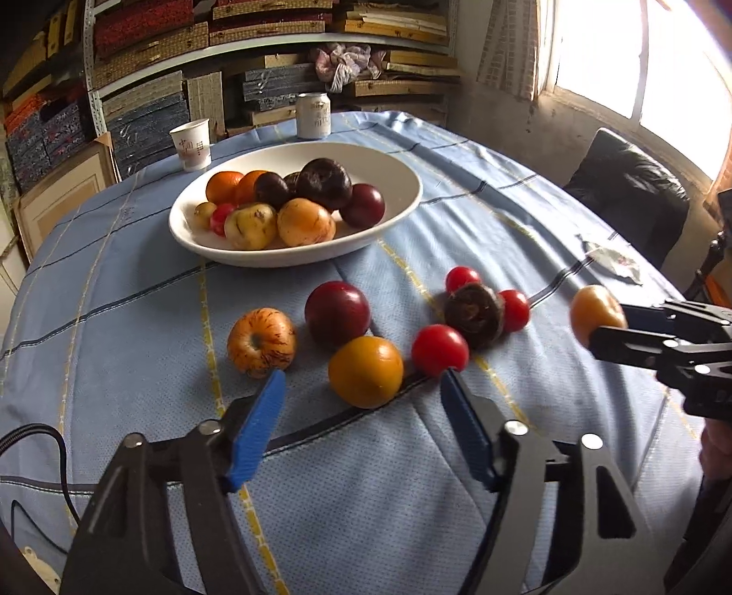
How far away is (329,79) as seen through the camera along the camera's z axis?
989mm

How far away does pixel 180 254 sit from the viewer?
228 mm

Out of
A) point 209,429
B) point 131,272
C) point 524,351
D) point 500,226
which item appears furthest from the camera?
point 500,226

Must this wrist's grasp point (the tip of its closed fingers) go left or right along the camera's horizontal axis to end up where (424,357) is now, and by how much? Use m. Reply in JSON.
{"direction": "right", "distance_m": 0.033}

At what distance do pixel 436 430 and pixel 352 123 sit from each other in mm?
603

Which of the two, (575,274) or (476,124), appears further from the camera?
(476,124)

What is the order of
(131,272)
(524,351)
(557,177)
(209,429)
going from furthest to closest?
(557,177)
(131,272)
(524,351)
(209,429)

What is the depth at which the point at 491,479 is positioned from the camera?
5.7 centimetres

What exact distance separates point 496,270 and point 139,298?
315mm

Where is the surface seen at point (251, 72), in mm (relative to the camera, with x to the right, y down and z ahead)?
(-489, -1019, 865)

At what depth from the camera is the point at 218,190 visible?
9.18 inches

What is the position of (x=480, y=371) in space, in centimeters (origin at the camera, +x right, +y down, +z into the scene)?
(7.3, 4.3, 15.9)

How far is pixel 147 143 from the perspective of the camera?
821 millimetres

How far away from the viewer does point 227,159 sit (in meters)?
0.408

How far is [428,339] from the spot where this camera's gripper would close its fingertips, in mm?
42

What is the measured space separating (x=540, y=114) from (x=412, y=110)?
711mm

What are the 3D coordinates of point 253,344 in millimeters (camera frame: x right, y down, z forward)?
(-58, 23, 141)

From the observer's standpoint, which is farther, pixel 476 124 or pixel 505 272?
pixel 476 124

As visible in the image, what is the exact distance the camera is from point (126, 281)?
0.203 meters

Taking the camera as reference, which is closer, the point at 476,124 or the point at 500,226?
the point at 500,226

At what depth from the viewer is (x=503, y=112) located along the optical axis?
3.804 feet

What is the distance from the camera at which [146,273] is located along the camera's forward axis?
0.692 ft

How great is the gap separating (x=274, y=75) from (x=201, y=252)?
4.187ft

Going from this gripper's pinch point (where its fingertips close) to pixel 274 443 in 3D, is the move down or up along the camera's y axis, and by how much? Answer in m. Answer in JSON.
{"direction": "down", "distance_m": 0.039}

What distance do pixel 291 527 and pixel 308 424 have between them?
0.189ft

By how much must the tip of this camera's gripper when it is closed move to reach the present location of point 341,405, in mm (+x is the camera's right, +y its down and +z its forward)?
(-11, 21, 15)

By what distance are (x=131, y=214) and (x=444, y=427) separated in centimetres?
45.3
